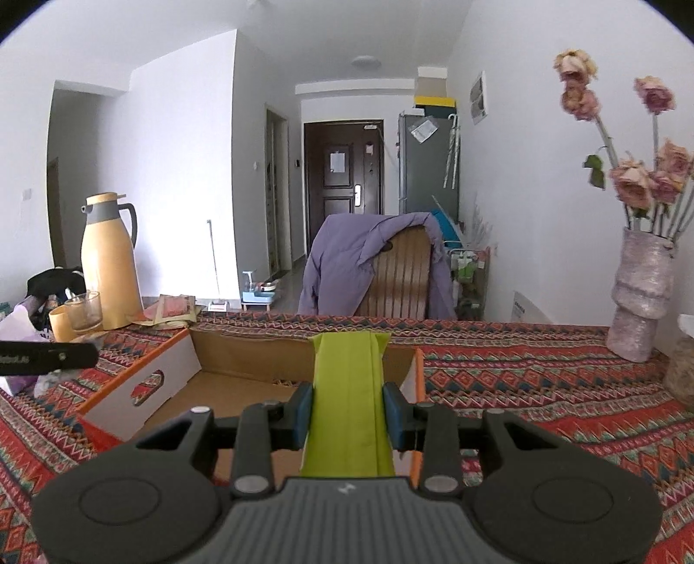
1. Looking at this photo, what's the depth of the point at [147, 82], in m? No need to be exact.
2.14 metres.
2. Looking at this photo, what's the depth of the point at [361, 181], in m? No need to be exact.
4.39 metres.
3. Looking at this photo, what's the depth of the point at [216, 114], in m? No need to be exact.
2.26 metres.
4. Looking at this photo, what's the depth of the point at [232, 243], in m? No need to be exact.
2.67 metres.
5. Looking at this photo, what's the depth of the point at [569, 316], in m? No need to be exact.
0.89 metres.
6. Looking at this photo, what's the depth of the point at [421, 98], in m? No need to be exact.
2.59 metres.
